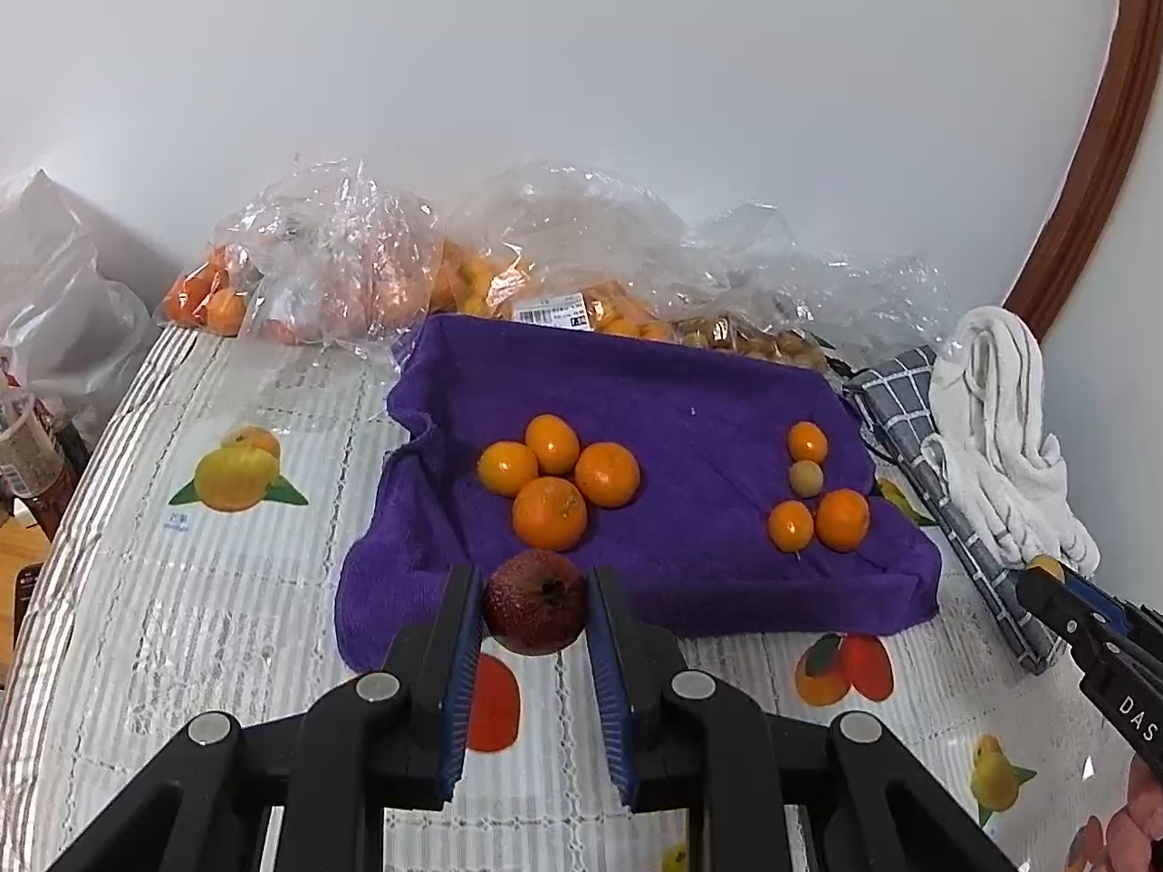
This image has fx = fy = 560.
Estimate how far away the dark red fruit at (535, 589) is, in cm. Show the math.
True size ≈ 2.3 cm
Edge pixels: (535, 550), (535, 656)
Size in the image = 656 − 550 = 106 px
Distance = focal length × true size ÷ size in the image = 560 × 2.3 ÷ 106 = 12.2 cm
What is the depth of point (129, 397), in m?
0.325
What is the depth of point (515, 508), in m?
0.296
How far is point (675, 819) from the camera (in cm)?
21.6
